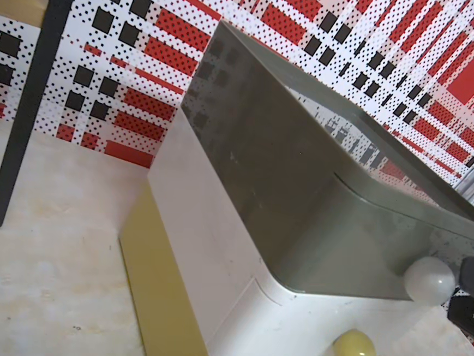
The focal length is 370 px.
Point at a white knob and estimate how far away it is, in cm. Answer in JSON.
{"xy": [428, 277], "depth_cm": 21.9}
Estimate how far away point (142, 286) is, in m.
0.319
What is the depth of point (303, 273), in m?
0.195
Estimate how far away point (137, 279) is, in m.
0.328
